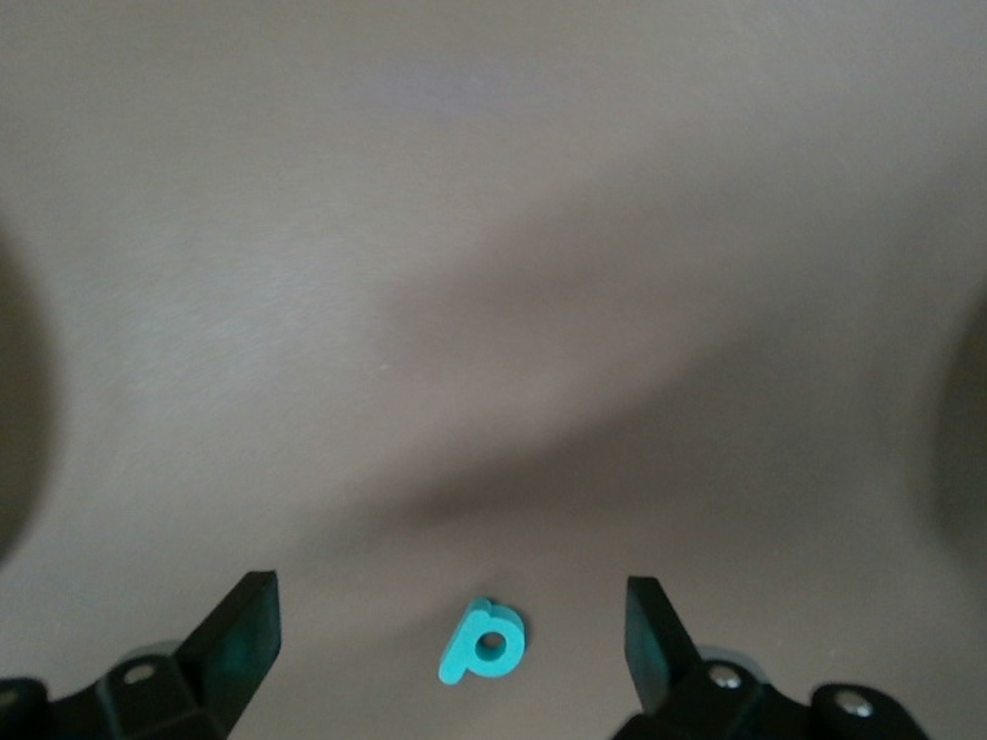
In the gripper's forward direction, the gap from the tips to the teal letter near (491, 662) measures 4 centimetres.
